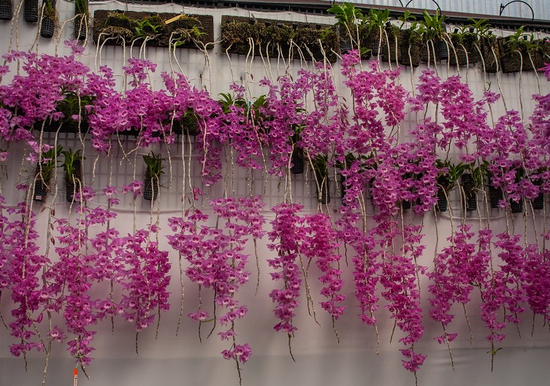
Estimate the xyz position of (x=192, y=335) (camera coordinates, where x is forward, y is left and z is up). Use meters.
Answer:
(2.03, 0.34, -0.59)

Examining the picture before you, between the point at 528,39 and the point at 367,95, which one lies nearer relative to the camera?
the point at 367,95

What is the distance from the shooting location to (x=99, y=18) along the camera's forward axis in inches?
87.7

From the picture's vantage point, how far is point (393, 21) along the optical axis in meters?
2.51

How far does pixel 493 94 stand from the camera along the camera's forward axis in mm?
2233

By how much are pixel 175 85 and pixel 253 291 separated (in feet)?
3.12

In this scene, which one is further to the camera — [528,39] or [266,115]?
[528,39]

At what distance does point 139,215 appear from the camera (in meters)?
2.09

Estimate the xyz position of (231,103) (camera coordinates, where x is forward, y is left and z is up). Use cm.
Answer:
(214, 19, 39)

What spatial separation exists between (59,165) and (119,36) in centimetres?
64

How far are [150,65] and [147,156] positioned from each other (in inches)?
15.3

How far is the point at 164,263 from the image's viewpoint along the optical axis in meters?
1.89

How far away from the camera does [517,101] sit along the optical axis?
2476mm

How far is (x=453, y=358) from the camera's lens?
7.08 ft

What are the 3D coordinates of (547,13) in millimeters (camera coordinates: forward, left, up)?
(2723, -1486, 979)

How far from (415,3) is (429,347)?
1.76 m

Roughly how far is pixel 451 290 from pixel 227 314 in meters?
0.93

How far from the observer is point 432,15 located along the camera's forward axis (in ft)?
8.35

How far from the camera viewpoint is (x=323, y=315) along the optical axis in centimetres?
211

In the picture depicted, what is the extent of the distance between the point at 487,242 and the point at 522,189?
311 mm

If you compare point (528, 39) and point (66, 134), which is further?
point (528, 39)
